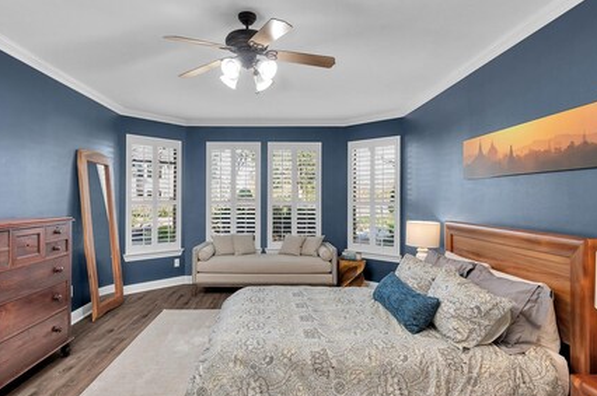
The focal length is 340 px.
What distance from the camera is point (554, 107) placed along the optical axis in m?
2.51

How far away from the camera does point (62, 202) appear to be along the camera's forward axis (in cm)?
384

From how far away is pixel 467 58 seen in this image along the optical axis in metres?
3.38

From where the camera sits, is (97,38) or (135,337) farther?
(135,337)

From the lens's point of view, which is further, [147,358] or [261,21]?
[147,358]

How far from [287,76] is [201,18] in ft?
4.63

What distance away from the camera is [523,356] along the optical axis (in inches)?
82.8

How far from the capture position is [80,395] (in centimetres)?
246

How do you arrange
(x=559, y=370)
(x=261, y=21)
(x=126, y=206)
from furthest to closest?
(x=126, y=206) → (x=261, y=21) → (x=559, y=370)

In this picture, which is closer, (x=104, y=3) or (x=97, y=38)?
(x=104, y=3)

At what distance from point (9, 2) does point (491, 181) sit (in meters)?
4.05

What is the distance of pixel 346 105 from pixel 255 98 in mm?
1350

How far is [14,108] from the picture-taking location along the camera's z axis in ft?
10.1

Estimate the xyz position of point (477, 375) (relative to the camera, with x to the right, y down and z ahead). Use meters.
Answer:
(0.99, 1.00, 2.00)

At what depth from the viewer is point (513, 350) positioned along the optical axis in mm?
2119

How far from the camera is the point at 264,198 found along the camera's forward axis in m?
6.13

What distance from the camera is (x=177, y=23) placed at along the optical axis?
2528mm

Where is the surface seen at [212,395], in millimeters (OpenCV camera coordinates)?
(-480, 1081, 1852)

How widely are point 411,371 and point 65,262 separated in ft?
9.94

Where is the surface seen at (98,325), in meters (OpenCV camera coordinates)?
(-2.35, 1.49, 3.86)

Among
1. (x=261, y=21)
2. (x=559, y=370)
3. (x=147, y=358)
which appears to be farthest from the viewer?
(x=147, y=358)

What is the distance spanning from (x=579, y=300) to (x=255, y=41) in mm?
2463

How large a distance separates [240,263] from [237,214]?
3.54ft
